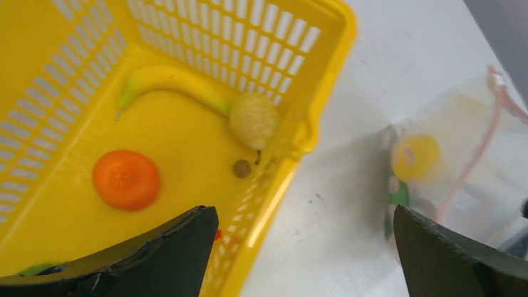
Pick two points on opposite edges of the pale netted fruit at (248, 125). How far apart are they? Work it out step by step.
Real size ≈ 7.0 cm
Edges: (239, 140), (267, 99)
Size in the image = √((267 - 239)² + (140 - 99)²) = 50 px
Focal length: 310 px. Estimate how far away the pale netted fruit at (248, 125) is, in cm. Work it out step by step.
Depth = focal length · real size / size in the image = 310 · 7.0 / 50 = 43.4 cm
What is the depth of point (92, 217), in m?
0.414
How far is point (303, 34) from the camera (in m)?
0.319
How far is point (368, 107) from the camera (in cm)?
56.1
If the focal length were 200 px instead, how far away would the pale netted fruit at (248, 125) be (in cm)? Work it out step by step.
Depth = focal length · real size / size in the image = 200 · 7.0 / 50 = 28.0 cm
